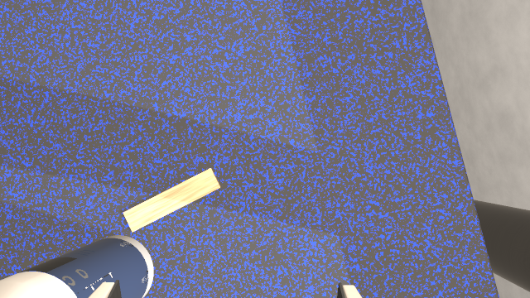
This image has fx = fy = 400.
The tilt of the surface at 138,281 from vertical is 0°.
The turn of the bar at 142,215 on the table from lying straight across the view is 27°.
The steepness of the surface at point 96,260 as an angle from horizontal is 90°.
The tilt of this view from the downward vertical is 4°.
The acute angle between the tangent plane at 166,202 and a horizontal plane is 0°.
